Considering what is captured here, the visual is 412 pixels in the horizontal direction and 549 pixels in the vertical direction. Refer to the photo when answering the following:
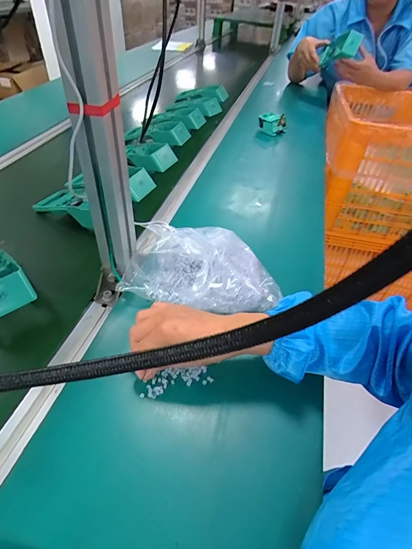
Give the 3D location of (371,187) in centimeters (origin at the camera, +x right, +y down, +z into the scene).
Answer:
(55.9, -29.5, 110.0)

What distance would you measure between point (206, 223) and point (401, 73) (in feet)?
3.615

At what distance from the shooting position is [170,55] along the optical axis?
2.003 metres

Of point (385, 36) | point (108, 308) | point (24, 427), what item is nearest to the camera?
point (24, 427)

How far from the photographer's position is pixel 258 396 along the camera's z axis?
39.5cm

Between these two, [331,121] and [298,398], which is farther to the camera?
[331,121]

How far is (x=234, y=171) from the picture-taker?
0.799m

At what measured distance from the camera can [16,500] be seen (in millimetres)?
300

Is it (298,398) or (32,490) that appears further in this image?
(298,398)

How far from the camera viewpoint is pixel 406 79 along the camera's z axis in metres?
1.256

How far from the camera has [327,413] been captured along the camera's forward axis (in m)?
0.859

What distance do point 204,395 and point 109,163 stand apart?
292mm

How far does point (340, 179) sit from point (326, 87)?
0.619 metres

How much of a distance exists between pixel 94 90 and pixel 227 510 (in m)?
0.427

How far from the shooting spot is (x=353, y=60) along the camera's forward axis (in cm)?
106.4

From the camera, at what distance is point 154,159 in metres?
0.751

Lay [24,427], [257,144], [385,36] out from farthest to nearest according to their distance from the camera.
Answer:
[385,36] → [257,144] → [24,427]

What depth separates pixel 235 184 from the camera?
75.5 centimetres

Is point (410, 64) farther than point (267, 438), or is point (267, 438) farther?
point (410, 64)

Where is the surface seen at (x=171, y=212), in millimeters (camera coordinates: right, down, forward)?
(-70, -125, 660)

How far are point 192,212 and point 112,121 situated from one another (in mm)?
356

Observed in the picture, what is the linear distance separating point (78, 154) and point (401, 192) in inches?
42.35

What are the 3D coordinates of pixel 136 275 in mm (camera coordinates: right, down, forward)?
(-103, 1, 481)
